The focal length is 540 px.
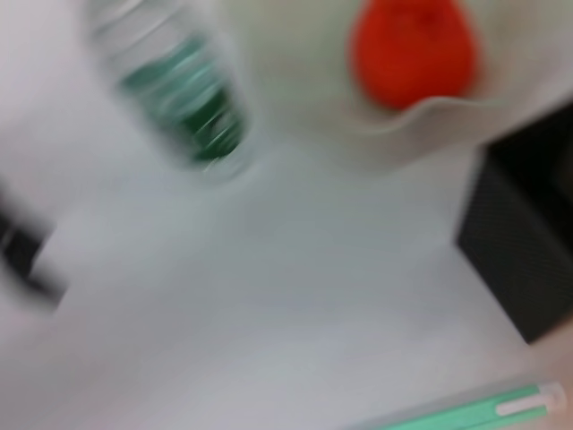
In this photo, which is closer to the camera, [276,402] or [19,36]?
[276,402]

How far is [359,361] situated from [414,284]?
5.5cm

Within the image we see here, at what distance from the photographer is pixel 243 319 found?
0.328 m

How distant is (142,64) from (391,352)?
0.664 feet

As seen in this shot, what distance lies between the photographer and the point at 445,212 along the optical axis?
0.336 meters

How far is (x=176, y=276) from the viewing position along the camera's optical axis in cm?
34.6

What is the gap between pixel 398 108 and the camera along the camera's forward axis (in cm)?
34.7

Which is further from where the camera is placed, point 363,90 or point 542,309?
point 363,90

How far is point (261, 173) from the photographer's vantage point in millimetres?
368

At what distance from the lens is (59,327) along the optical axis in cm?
34.4

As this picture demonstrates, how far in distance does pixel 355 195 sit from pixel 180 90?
13.1 cm

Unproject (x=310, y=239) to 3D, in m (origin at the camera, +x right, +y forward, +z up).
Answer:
(0.011, 0.343, -0.015)

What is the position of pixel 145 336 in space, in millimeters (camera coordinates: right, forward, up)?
(-90, 333, -73)

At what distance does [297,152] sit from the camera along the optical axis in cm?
37.0

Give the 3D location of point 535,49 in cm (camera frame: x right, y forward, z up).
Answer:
(16.2, 36.5, 11.1)

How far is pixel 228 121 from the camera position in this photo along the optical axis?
1.064 ft

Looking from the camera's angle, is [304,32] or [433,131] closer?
[433,131]

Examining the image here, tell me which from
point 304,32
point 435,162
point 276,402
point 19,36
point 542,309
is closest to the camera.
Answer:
point 542,309

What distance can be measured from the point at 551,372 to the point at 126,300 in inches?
9.84

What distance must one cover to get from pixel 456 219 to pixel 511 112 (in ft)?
0.275

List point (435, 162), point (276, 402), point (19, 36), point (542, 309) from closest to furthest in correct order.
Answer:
point (542, 309), point (276, 402), point (435, 162), point (19, 36)

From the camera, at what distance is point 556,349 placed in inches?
11.63

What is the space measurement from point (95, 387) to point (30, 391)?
41 mm
